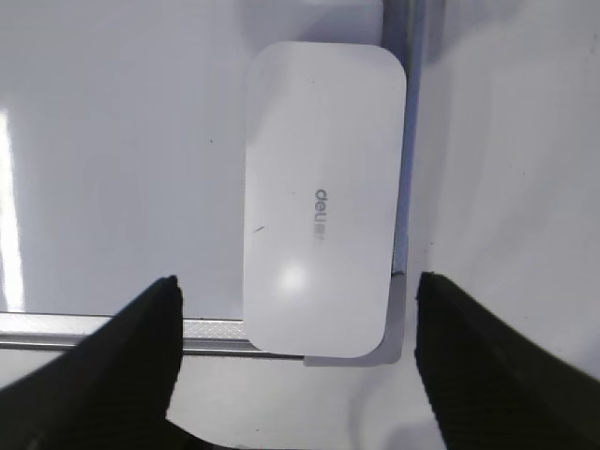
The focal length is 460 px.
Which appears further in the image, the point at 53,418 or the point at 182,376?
the point at 182,376

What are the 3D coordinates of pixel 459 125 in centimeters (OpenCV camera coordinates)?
(7.4, -3.9, 21.6)

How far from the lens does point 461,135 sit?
0.217 meters

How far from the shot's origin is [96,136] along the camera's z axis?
20.8 cm

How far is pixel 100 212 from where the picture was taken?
8.49 inches

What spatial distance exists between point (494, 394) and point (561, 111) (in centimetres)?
17.9

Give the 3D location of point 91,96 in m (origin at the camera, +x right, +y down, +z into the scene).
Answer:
(-0.093, -0.049, 0.204)

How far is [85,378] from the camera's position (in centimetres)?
7.5

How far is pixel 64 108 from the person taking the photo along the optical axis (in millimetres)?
205

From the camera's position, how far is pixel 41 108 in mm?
205

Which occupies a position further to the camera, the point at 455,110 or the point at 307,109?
the point at 455,110

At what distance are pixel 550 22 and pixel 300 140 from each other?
0.128 metres

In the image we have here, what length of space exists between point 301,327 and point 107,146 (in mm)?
118

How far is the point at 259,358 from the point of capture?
0.228 m

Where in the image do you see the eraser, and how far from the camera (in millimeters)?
(322, 196), 180 millimeters

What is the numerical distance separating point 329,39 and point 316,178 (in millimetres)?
64

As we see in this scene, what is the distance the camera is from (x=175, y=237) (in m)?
0.218

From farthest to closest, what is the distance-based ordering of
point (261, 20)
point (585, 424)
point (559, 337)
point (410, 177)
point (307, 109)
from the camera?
point (559, 337), point (410, 177), point (261, 20), point (307, 109), point (585, 424)
